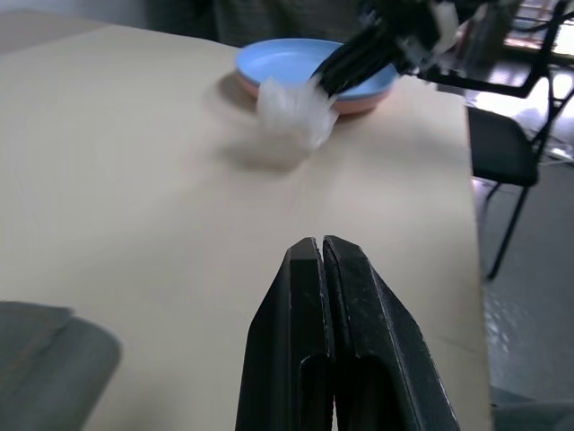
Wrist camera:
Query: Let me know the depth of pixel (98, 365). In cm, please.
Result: approximately 15.2 cm
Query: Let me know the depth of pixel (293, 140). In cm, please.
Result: approximately 27.9 cm
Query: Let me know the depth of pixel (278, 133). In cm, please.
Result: approximately 27.6 cm
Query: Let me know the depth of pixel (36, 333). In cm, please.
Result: approximately 15.0 cm
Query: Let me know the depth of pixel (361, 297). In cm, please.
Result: approximately 6.8 cm
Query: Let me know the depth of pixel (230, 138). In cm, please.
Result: approximately 33.7 cm
